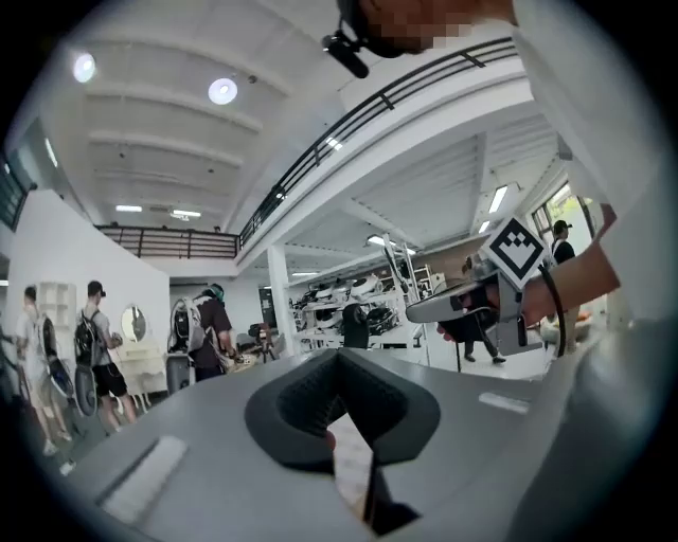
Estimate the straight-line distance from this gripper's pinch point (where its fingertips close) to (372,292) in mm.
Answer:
1708

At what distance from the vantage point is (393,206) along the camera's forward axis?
278.6 cm

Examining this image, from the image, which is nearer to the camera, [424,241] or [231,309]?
[231,309]

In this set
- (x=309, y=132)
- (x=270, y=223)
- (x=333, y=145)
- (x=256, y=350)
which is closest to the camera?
(x=333, y=145)

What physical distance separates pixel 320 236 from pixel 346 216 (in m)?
0.949

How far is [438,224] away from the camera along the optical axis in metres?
4.097

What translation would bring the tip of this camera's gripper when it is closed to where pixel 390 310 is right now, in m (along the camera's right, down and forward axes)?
(0.613, 0.444, 1.738)

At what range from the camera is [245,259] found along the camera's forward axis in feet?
12.184

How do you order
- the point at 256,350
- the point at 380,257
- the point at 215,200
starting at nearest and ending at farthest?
the point at 380,257 → the point at 256,350 → the point at 215,200

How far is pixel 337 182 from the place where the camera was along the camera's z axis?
171.1 centimetres

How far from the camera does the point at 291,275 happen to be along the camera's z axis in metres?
5.635

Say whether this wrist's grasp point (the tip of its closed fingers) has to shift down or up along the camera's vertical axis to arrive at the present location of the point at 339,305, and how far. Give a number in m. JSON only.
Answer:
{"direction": "down", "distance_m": 0.360}

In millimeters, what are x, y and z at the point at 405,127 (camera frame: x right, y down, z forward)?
(631, -1360, 1159)

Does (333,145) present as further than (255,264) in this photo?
No

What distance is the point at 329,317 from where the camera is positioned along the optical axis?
2.315 metres

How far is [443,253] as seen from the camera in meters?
5.891

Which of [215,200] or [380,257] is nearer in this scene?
[380,257]

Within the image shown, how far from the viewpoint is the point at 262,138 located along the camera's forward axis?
3.673 metres

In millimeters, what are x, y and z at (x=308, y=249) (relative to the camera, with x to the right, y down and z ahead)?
(-766, -520, 3997)

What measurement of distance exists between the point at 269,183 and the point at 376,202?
434.3 centimetres

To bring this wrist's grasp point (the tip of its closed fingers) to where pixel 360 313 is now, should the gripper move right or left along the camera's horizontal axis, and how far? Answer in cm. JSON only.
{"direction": "right", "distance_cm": 17.4}

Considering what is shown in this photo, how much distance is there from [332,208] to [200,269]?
397.3 cm

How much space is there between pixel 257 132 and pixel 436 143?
5145mm

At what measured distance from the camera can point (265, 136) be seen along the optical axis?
356.3 cm

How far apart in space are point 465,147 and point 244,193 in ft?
18.513

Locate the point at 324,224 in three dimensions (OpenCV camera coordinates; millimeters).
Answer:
(-275, -865, 3007)

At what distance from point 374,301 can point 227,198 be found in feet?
24.132
